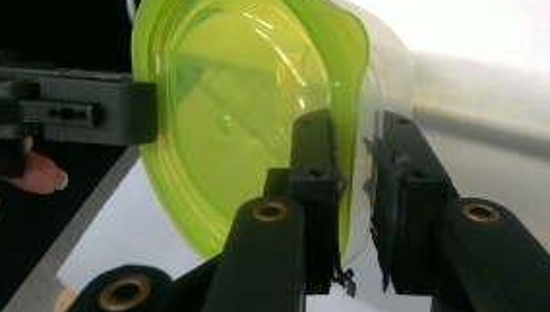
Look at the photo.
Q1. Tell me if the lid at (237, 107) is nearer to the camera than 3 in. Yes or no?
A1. no

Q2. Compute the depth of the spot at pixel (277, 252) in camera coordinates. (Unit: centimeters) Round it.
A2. roughly 6 cm

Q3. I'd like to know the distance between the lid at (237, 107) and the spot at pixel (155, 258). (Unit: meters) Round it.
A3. roughly 0.38 m

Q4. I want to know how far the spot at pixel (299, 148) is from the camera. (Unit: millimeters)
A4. roughly 89 mm

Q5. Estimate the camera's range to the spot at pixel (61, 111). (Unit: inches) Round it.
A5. roughly 6 in

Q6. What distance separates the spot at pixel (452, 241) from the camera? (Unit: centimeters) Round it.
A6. roughly 7 cm

